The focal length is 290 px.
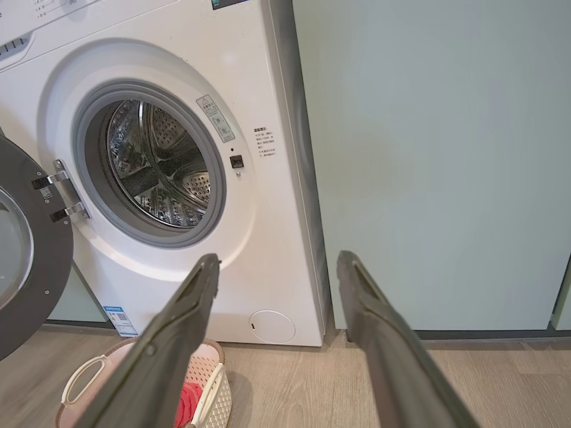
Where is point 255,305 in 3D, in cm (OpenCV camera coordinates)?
(-6.8, 20.9, 65.8)

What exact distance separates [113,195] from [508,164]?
2.490 ft

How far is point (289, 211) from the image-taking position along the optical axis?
1.731 feet

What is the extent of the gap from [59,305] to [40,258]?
371mm

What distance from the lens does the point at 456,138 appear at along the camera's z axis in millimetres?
437

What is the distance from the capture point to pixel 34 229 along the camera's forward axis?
0.54 m

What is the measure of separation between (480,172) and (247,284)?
474 millimetres

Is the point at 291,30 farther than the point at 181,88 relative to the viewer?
No

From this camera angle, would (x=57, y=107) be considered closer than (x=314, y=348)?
Yes

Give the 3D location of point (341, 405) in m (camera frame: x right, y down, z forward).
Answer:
(0.112, 0.383, 0.582)

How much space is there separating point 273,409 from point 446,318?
39.8 cm

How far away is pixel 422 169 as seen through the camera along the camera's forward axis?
464 millimetres

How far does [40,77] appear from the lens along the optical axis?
49.8cm

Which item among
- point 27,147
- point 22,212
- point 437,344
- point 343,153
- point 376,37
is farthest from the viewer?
point 437,344

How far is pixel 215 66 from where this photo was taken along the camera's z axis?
43.5 cm

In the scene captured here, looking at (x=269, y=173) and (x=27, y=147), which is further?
(x=27, y=147)

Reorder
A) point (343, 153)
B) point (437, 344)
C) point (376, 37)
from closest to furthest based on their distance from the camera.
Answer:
point (376, 37)
point (343, 153)
point (437, 344)

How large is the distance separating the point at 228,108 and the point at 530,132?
0.45 meters

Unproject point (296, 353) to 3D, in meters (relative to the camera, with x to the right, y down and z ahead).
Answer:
(0.027, 0.341, 0.711)

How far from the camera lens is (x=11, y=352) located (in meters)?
0.52

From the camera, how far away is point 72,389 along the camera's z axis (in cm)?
52.7

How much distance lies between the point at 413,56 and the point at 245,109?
0.25m

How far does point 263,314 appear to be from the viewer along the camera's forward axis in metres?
0.67
